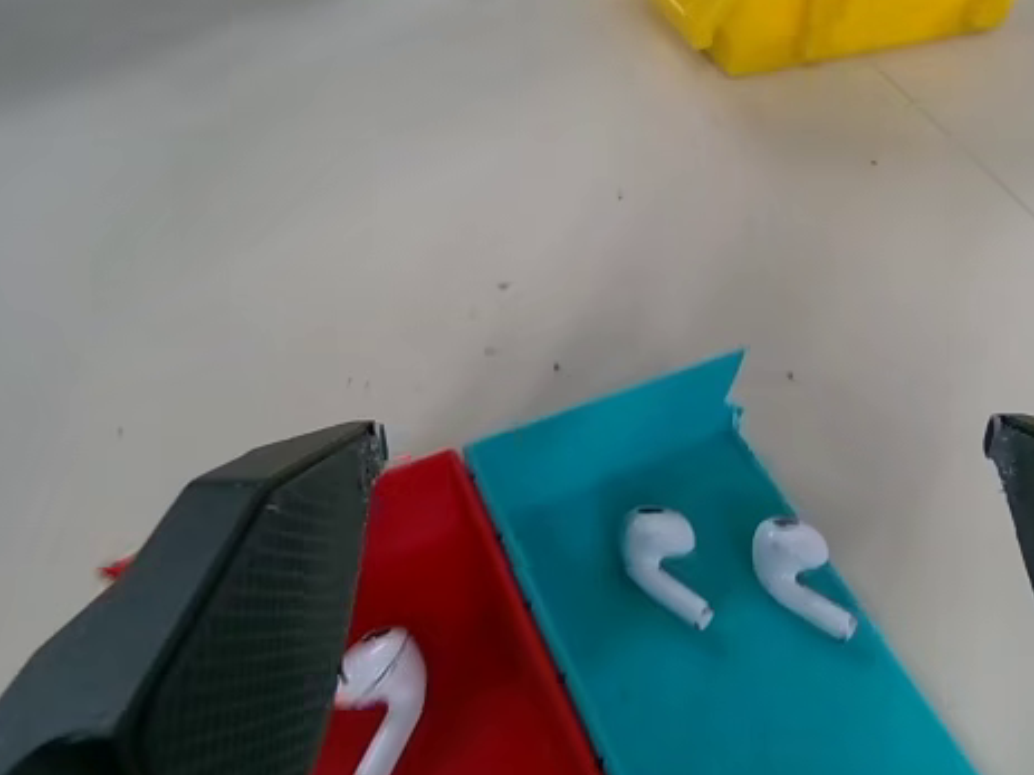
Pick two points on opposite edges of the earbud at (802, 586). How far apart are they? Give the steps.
True size ≈ 2.7 cm
Edges: (775, 516), (819, 628)
Size in the image = √((819 - 775)² + (628 - 516)²) = 120 px
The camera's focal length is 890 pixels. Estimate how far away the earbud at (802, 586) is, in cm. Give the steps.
Depth = focal length × true size / size in the image = 890 × 2.7 / 120 = 20.0 cm
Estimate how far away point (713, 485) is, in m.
0.225
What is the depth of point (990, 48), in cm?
40.4
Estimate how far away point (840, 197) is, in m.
0.327
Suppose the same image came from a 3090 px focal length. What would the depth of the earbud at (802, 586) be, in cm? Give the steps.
Depth = focal length × true size / size in the image = 3090 × 2.7 / 120 = 69.5 cm
